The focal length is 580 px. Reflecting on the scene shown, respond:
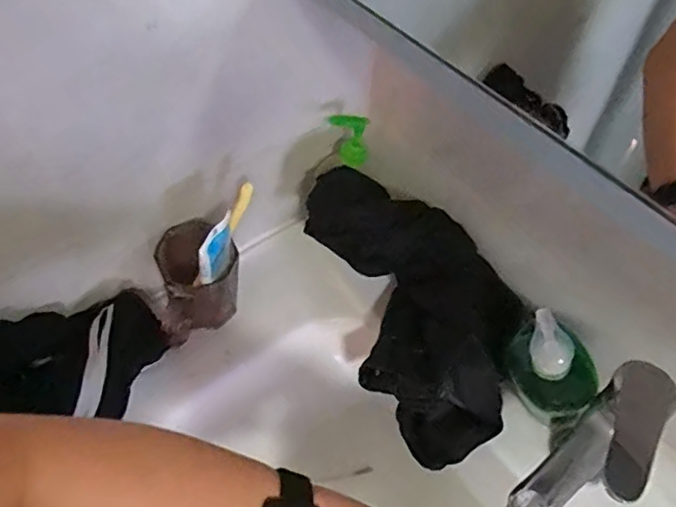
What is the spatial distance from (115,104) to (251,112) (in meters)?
0.133

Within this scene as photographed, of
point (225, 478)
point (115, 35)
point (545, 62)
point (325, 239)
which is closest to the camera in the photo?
point (225, 478)

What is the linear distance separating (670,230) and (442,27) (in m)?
0.332

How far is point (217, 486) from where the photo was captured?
31.8cm

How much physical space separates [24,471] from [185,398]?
12.24 inches

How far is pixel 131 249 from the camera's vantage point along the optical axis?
1.839ft

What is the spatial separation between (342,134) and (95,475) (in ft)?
1.525

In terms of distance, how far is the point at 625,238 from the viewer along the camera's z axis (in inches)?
19.21

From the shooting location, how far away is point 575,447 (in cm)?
43.8

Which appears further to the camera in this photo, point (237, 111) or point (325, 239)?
point (325, 239)

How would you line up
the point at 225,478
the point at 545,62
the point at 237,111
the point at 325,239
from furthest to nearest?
the point at 545,62 → the point at 325,239 → the point at 237,111 → the point at 225,478

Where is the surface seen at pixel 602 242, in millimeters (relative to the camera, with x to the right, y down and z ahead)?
(227, -9, 499)

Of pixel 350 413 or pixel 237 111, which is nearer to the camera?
pixel 237 111

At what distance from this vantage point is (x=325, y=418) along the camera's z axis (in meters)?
0.640

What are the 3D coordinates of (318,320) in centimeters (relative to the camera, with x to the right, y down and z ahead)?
(-2.1, 7.4, 64.0)

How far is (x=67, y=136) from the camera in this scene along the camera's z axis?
1.478 ft

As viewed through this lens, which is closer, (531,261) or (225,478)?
(225,478)

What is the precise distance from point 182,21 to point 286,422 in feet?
1.347

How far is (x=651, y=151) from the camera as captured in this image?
22.33 inches

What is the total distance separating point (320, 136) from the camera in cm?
64.3

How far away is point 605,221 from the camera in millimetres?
493

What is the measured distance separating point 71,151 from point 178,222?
0.139 metres

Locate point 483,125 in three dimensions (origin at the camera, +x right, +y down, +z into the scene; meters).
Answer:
(0.133, -0.117, 0.532)
